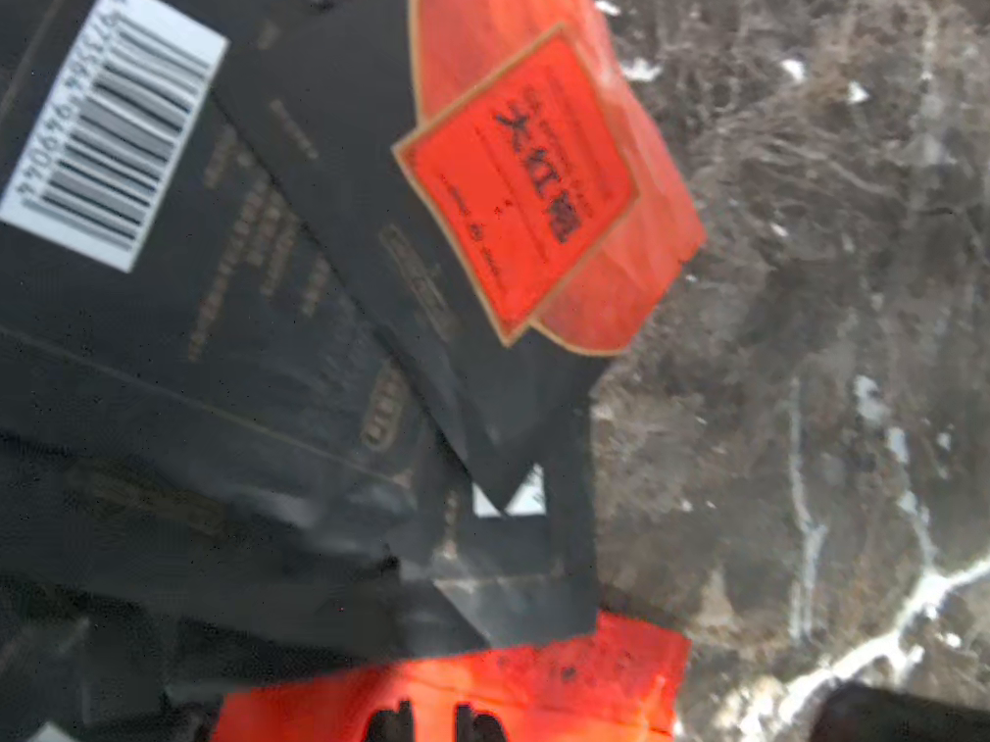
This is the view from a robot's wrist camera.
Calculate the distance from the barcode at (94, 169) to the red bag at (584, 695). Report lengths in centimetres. 12.4 centimetres
